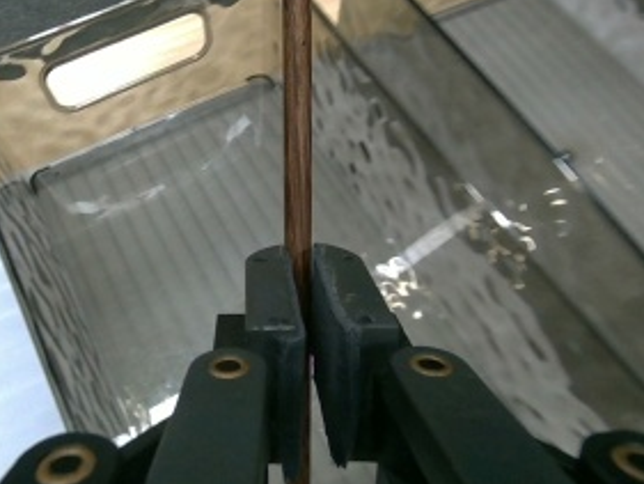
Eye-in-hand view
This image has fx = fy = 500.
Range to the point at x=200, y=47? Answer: 10.0 inches
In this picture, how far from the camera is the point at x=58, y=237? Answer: 9.3 inches
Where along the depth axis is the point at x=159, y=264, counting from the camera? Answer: 9.2 inches
